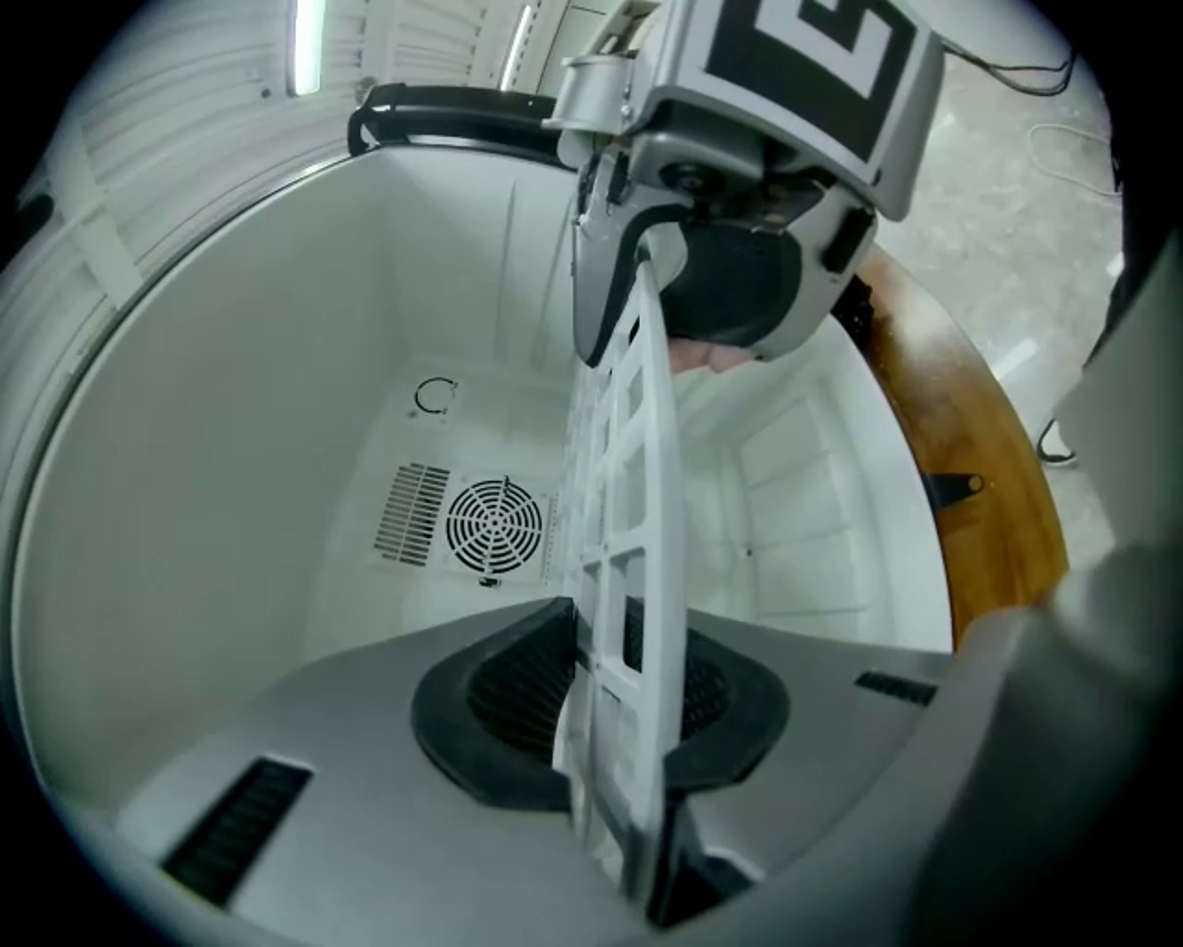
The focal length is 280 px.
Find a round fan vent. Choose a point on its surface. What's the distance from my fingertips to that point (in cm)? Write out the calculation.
Where the fingertips would meet: pixel (612, 597), depth: about 11.0 cm
Round fan vent: pixel (494, 520), depth: about 24.2 cm
Ahead = object depth - fingertip depth = 24.2 - 11.0 = 13.2 cm
Right of the fingertips: about -9.7 cm
Down from the fingertips: about -0.7 cm
Straight-line distance = sqrt(ahead^2 + right^2 + down^2) = sqrt(13.2^2 + (-9.7)^2 + (-0.7)^2) = 16.4 cm
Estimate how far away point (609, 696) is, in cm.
8.2
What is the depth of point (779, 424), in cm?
26.0
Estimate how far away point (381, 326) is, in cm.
20.7
